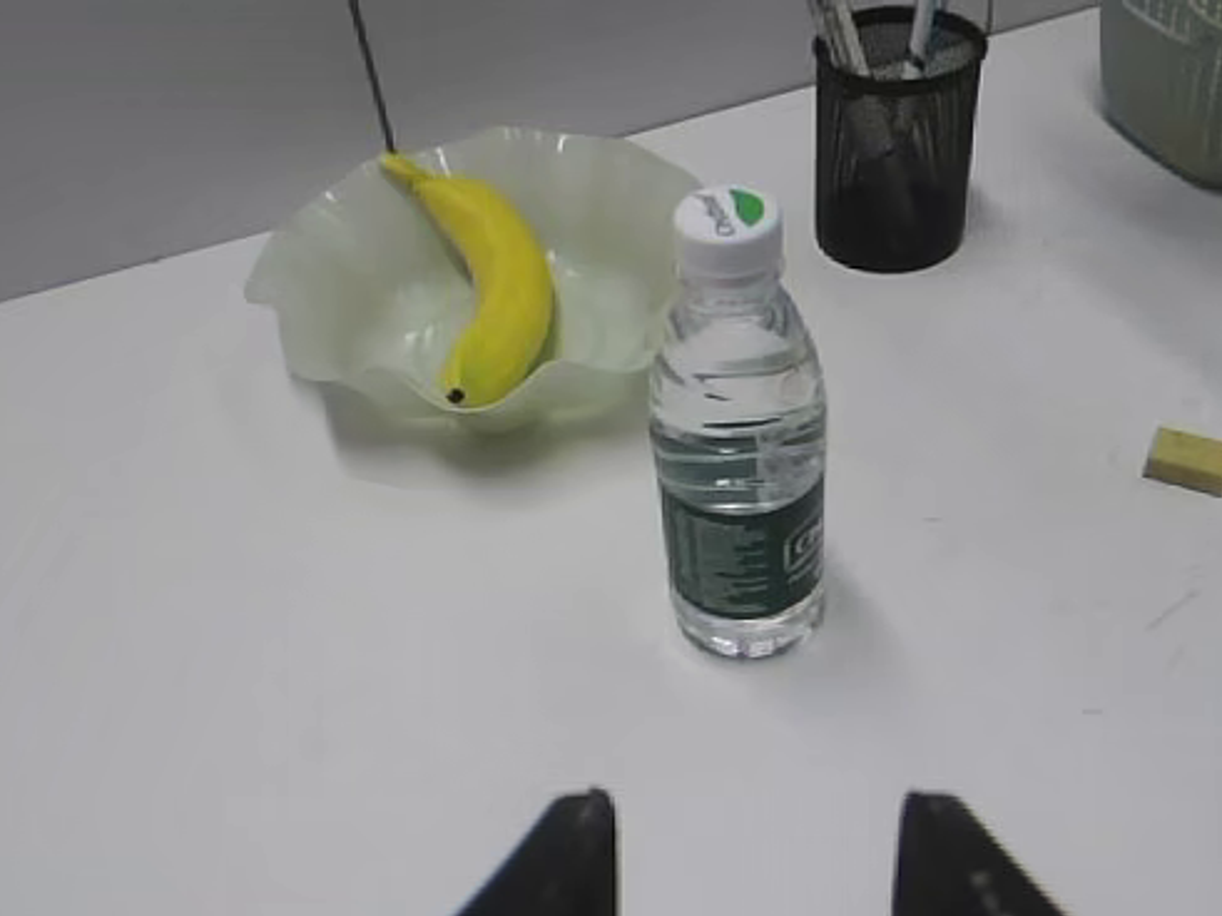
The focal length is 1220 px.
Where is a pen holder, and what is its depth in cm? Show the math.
Location: (892, 130)
Edge pixels: (817, 138), (971, 138)
Span in pixels = 971 - 817 = 154 px
Real span ~ 7.4 cm
Depth = focal length * real span / span in pixels = 1220 * 7.4 / 154 = 58.6 cm
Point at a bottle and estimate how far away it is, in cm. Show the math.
Location: (737, 379)
Edge pixels: (650, 423), (825, 423)
Span in pixels = 825 - 650 = 175 px
Real span ~ 5.6 cm
Depth = focal length * real span / span in pixels = 1220 * 5.6 / 175 = 39.0 cm
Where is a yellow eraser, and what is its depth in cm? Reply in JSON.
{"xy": [1190, 461], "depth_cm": 49.8}
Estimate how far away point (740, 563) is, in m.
0.412
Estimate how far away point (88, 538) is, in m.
0.514
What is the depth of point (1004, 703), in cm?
43.4
